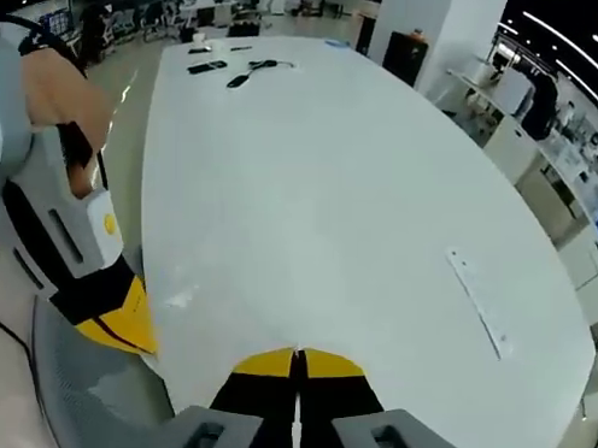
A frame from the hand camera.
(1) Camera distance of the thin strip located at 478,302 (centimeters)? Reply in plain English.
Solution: In this image, the depth of the thin strip located at 478,302 is roughly 42.6 centimeters.
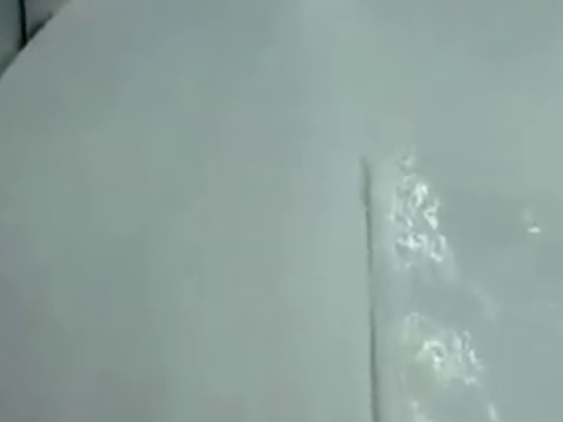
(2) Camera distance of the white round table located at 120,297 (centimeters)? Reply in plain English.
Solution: In this image, the depth of the white round table located at 120,297 is roughly 15.0 centimeters.
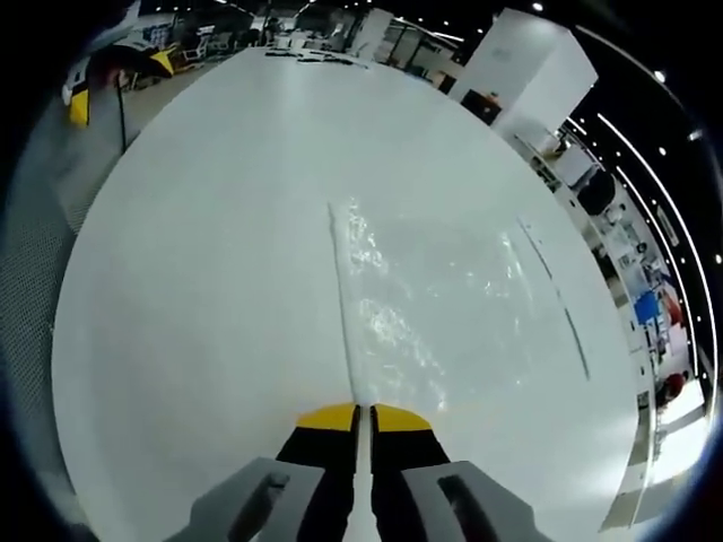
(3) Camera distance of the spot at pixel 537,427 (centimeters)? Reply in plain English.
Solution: In this image, the depth of the spot at pixel 537,427 is roughly 15.3 centimeters.
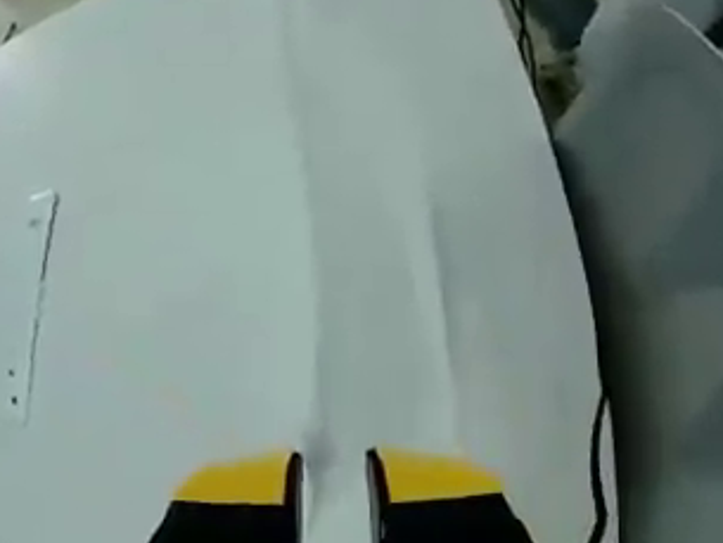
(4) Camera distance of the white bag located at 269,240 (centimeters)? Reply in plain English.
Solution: In this image, the depth of the white bag located at 269,240 is roughly 45.3 centimeters.
